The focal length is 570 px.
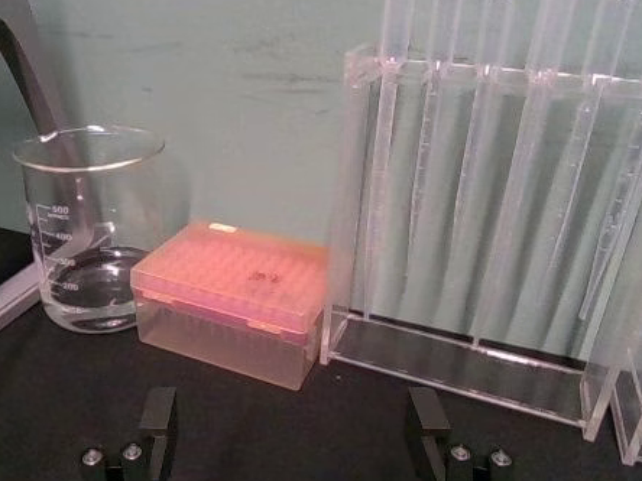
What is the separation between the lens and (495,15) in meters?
0.306

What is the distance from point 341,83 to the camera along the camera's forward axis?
35.1 cm

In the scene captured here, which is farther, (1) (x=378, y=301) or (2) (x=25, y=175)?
(1) (x=378, y=301)

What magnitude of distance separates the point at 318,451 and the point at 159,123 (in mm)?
248

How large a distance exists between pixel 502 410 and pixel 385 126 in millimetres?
177

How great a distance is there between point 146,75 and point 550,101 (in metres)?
0.259

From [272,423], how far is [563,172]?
8.45 inches

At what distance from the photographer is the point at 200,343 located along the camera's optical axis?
1.130ft

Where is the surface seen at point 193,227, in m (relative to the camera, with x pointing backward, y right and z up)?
(-0.395, -0.090, 0.009)

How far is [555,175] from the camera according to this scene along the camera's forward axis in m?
0.335

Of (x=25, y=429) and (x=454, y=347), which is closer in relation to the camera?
(x=25, y=429)

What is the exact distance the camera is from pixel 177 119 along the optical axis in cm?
39.6

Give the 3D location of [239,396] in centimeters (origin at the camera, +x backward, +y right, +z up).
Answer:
(-32.7, -4.7, -9.0)

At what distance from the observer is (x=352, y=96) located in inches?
13.10

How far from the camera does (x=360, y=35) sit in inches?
13.24

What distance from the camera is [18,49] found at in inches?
13.26

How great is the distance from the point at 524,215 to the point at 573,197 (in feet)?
0.097

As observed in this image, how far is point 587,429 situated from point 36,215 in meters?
0.334

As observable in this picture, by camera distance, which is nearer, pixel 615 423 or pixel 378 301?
pixel 615 423

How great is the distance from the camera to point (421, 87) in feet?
1.101

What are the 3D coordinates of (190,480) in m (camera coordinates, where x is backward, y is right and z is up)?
(-0.274, -0.064, -0.117)
